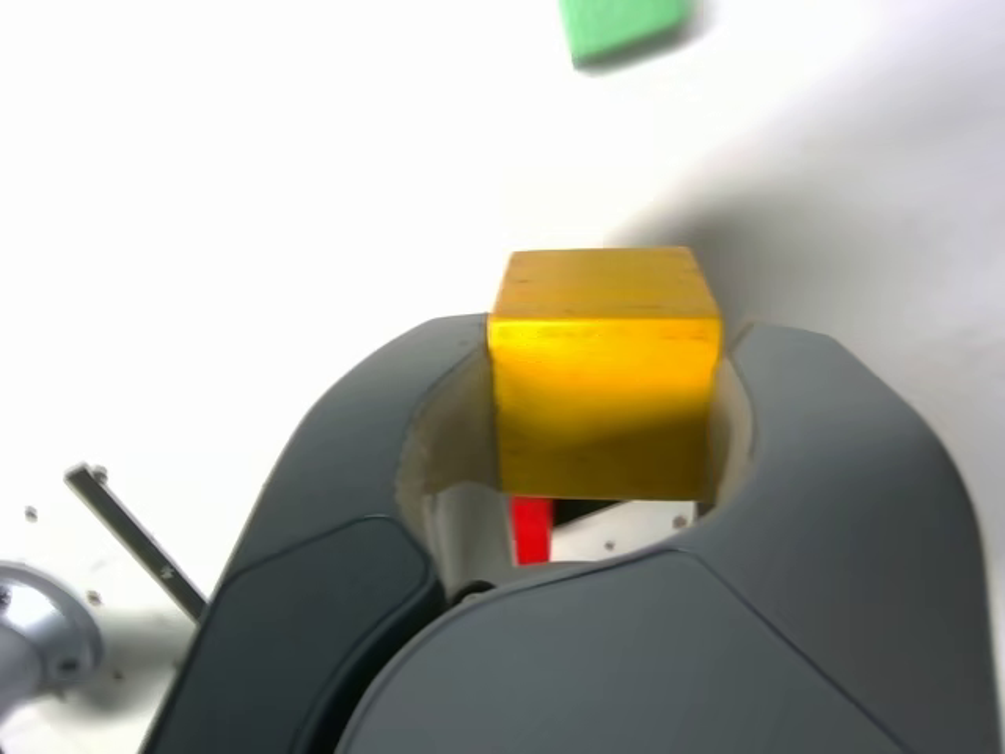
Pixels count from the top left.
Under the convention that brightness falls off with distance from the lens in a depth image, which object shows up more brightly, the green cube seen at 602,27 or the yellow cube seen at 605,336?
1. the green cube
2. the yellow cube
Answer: 2
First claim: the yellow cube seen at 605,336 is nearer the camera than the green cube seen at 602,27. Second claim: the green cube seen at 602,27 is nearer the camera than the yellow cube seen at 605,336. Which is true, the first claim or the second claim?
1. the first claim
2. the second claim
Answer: 1
